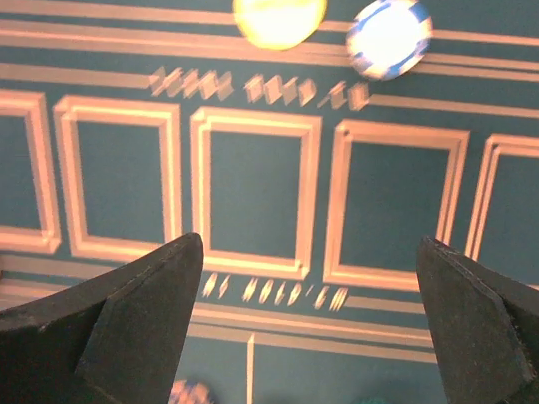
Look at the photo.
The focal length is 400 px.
Question: To close the horizontal gap between the blue-and-white chip located at (388, 36) and the gripper by moving only the gripper, should it be shifted left or right?
Answer: right

Question: In a mirrored copy of this image, which would be further left, the blue-and-white chip located at (388, 36) or the yellow disc?
Answer: the blue-and-white chip

